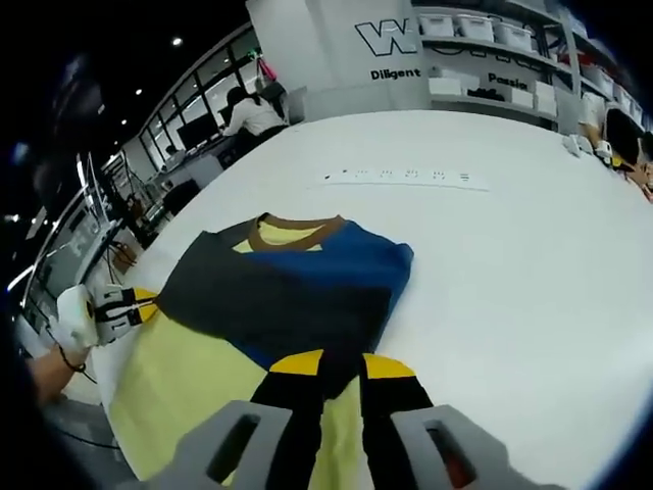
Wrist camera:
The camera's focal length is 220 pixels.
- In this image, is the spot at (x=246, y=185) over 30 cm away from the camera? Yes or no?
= Yes
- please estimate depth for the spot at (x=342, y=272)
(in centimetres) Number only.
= 19.6
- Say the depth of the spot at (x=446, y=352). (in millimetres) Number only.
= 131
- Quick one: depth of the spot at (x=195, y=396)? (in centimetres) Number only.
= 13.9
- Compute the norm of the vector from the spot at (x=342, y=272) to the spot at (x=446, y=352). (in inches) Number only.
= 4.5
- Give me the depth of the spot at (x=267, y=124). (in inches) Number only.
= 64.3
